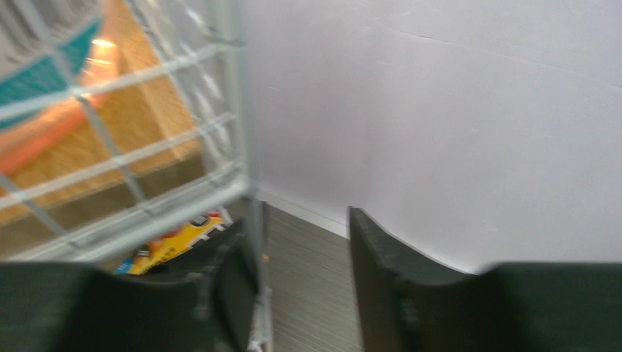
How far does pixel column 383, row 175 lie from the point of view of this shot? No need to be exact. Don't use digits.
Forty-two centimetres.
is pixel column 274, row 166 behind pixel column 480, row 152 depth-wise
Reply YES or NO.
YES.
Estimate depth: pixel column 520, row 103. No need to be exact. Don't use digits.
Twenty-eight centimetres.
